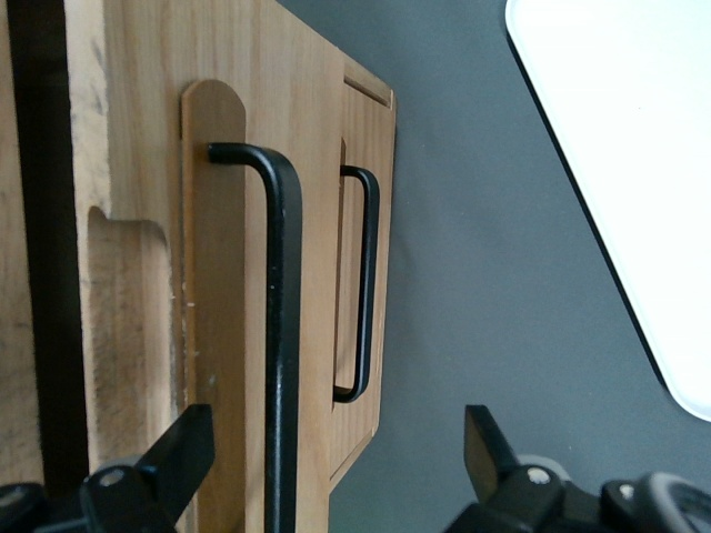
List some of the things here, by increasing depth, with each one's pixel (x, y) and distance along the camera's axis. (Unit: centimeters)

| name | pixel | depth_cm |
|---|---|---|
| wooden cabinet | [20, 455] | 14.5 |
| wooden cabinet | [171, 242] | 15.7 |
| white tray | [623, 87] | 32.1 |

